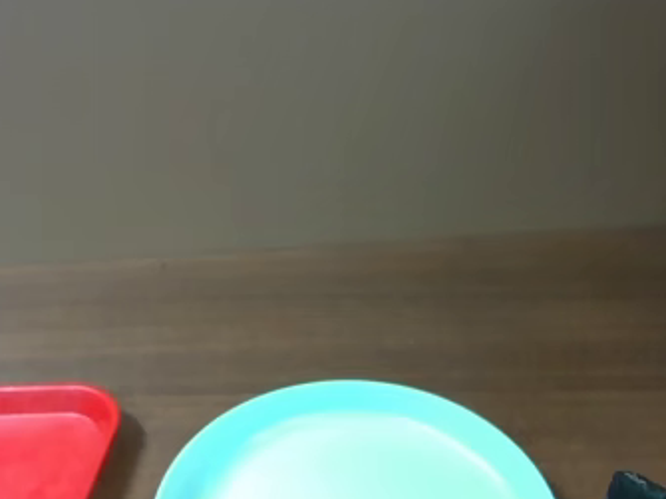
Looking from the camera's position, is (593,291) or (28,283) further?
(28,283)

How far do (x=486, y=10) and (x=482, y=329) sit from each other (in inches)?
10.26

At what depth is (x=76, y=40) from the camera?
539 mm

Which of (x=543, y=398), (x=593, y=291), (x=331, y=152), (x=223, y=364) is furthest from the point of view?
(x=331, y=152)

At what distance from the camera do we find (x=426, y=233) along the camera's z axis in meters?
0.62

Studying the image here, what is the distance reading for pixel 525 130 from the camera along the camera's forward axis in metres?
0.58

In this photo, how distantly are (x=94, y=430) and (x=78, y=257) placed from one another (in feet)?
0.93

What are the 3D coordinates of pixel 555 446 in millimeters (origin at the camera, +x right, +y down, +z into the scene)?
(123, 109, 363)

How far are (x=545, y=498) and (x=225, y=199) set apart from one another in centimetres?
40.2

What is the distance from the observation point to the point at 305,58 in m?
0.55

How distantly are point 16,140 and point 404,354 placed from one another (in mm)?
401

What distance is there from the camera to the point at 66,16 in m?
0.53

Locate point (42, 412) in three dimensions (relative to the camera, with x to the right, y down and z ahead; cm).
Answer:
(-18.8, 10.5, 40.2)

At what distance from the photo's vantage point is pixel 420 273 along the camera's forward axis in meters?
0.56

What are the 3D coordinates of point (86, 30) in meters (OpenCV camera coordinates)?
(-0.209, -0.185, 0.536)

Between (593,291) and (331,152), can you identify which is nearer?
(593,291)

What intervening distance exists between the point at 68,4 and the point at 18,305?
0.26 metres

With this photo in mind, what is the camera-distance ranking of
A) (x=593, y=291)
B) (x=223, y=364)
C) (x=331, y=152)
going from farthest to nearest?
(x=331, y=152) > (x=593, y=291) > (x=223, y=364)

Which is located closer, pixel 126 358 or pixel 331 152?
pixel 126 358

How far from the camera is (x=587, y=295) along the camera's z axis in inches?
20.20

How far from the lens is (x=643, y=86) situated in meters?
0.57

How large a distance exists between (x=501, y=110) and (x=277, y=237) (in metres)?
0.23

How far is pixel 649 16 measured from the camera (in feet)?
1.79
